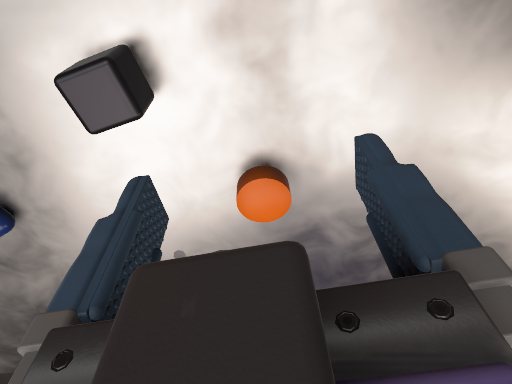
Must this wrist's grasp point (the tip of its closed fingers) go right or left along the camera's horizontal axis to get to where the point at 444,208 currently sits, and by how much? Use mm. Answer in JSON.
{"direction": "right", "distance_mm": 57}

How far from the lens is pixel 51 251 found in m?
0.402

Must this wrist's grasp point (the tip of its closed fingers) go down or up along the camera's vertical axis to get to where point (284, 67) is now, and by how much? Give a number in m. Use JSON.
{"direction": "up", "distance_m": 0.102}

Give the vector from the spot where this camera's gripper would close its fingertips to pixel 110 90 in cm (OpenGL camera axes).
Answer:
(-10.6, 6.9, -8.3)

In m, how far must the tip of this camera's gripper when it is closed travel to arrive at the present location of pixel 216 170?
0.190

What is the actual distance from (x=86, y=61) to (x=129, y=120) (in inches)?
2.00

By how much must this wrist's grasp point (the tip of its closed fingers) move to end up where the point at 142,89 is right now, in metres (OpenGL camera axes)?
(-0.092, 0.078, -0.109)

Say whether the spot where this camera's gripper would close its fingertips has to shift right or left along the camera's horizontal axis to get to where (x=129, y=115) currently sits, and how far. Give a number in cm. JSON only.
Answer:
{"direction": "left", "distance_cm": 9.7}

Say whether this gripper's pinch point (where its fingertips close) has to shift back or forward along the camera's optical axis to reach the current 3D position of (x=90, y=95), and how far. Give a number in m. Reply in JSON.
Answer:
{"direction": "forward", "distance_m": 0.085}

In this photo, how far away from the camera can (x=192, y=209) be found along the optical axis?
37.1 centimetres

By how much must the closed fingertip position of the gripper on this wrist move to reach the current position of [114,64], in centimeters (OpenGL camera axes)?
(-10.0, 8.5, -7.6)

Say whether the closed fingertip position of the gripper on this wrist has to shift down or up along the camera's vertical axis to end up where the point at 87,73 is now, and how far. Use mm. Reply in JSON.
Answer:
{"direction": "up", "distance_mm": 79}

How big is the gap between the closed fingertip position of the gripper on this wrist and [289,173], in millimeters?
193

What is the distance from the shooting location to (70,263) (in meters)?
0.416

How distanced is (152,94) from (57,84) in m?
0.072

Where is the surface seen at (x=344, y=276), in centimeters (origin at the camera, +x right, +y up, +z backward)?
(12.0, -11.5, -44.6)

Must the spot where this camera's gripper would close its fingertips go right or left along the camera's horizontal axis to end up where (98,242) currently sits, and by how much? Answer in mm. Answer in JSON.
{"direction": "left", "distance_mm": 56}

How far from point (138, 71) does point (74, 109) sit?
0.192ft

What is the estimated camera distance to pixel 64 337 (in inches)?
2.97

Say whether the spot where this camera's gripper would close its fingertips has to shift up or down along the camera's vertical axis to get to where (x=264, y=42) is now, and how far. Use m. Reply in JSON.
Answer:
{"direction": "up", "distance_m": 0.118}
